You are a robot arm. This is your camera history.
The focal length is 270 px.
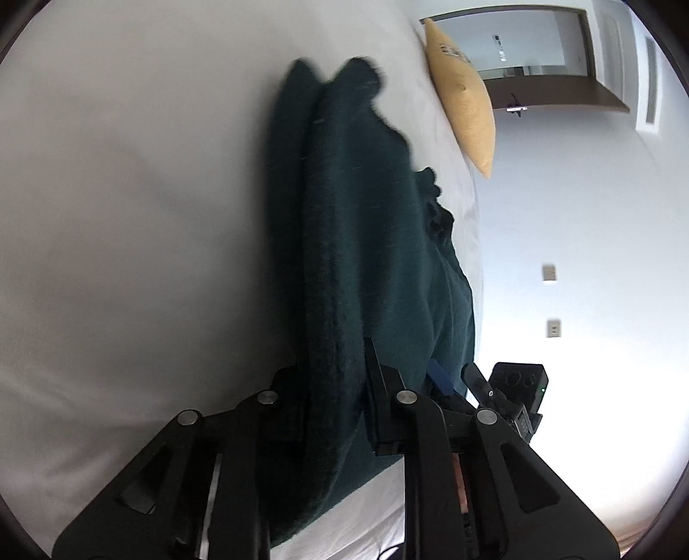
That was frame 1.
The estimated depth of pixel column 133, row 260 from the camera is 2.7 in.
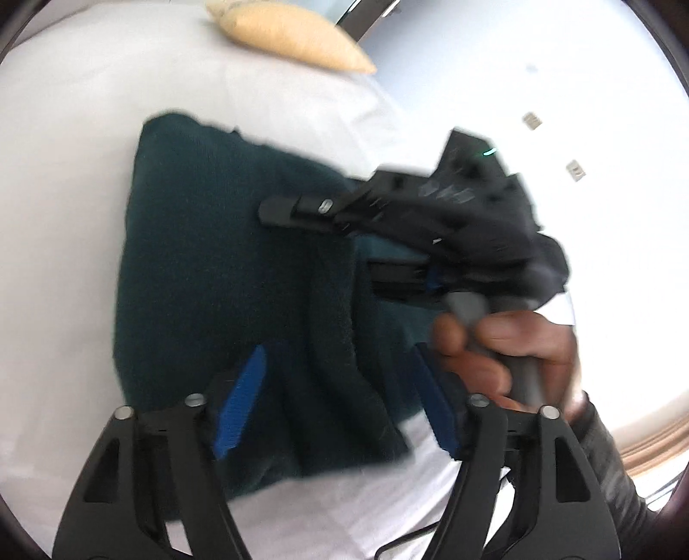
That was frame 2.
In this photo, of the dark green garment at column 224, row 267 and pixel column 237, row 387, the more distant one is the dark green garment at column 224, row 267.
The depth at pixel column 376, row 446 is 4.5 in.
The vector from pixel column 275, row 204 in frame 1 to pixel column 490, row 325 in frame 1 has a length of 63.9 in.
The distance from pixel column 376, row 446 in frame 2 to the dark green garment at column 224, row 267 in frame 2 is 4.7 in.
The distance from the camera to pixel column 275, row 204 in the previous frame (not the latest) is 4.5 in.
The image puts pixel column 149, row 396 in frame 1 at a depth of 2.7 in.
